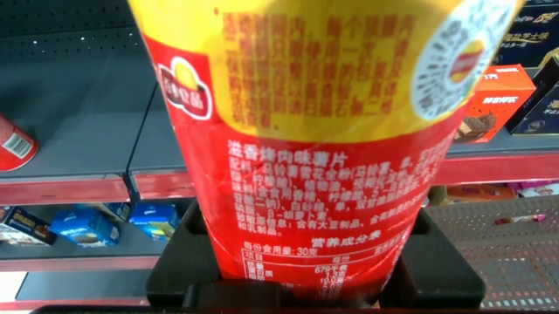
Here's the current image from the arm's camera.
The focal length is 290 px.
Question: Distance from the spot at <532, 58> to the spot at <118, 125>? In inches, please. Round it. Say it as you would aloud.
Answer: twenty-seven inches

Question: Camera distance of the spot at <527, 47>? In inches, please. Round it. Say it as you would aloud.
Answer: eighteen inches

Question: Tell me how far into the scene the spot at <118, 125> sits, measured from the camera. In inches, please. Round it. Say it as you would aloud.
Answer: nineteen inches

